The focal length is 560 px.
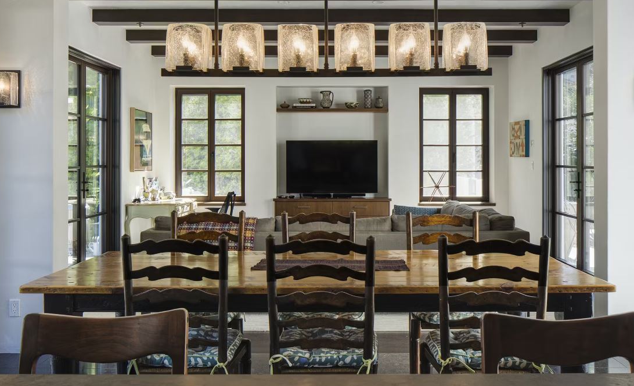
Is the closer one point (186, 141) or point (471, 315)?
point (471, 315)

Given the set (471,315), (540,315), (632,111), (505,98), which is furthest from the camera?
(505,98)

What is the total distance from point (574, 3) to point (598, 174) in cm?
240

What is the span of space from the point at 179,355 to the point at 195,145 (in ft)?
24.6

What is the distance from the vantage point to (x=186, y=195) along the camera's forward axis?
849 centimetres

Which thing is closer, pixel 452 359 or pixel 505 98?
pixel 452 359

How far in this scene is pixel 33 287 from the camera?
94.8 inches

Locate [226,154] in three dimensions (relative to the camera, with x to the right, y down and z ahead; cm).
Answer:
(-135, -58, 843)

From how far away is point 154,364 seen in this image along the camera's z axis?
7.44 ft

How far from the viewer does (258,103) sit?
817 centimetres

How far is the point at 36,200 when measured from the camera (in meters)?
3.83

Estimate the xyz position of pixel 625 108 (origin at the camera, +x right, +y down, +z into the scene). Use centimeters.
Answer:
(205, -56, 371)

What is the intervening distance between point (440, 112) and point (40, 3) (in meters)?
5.88

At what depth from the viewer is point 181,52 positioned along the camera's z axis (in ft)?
9.97

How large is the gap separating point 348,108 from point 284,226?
16.7 feet

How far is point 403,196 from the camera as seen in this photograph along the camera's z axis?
8.24 metres

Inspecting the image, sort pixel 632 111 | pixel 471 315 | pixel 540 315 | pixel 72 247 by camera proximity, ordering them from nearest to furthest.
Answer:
pixel 540 315 < pixel 471 315 < pixel 632 111 < pixel 72 247

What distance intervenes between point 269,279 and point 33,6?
2.86 meters

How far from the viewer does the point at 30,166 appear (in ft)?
12.6

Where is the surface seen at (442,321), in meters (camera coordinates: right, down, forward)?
(0.49, 0.50, 2.18)

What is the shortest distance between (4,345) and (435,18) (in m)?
3.46

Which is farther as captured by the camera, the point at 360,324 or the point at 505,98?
the point at 505,98

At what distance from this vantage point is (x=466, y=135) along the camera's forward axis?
330 inches
